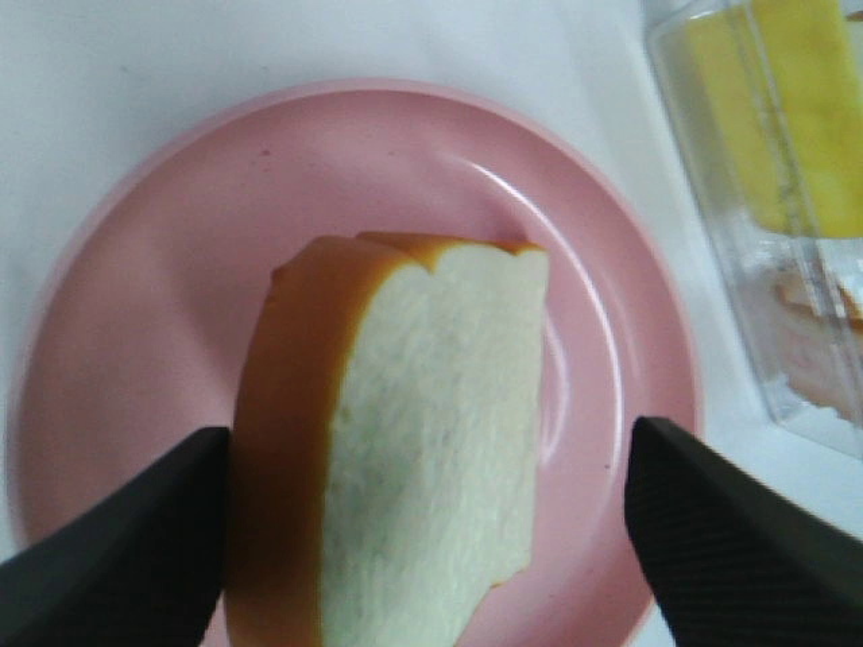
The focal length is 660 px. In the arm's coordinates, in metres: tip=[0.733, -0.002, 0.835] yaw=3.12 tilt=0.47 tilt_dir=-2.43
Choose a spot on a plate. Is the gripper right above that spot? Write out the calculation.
Plate: pixel (142, 330)
Where the gripper would land: (317, 377)
Offset right in the image ≈ -0.049 m
Offset up in the image ≈ 0.016 m
Image right, in the arm's axes = (cos(yaw), sin(yaw)) = (cos(3.12), sin(3.12)) = (-1.000, 0.022)
Image up, in the arm's axes = (-sin(yaw), cos(yaw)) = (-0.022, -1.000)
Move = offset right × image right + offset up × image up = -0.049 × (-1.000, 0.022) + 0.016 × (-0.022, -1.000) = (0.049, -0.017) m
Target = tip + move = (0.733, -0.002) + (0.049, -0.017) = (0.782, -0.019) m
Distance to move = √(0.049² + (-0.017)²) = 0.052 m
Lined up (within 0.02 m)? 0.052 ≥ 0.02, so no
